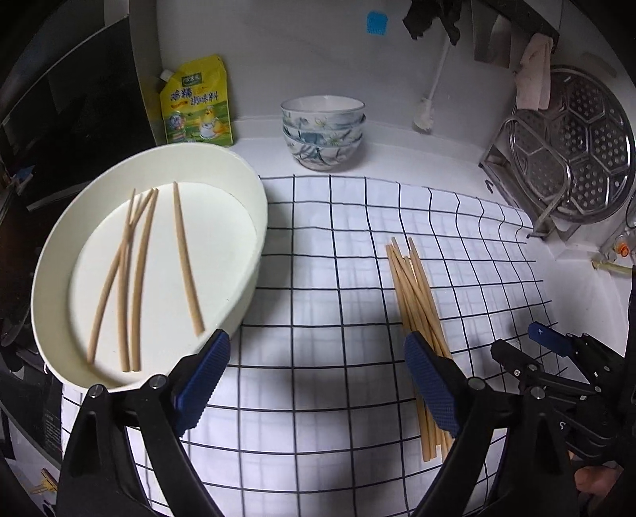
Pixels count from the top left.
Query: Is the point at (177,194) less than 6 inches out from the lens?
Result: no
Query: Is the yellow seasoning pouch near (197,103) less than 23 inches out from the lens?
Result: yes
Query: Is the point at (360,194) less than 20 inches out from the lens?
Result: yes
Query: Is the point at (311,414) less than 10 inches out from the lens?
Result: yes
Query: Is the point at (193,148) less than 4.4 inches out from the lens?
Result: no
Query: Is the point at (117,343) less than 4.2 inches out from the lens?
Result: no
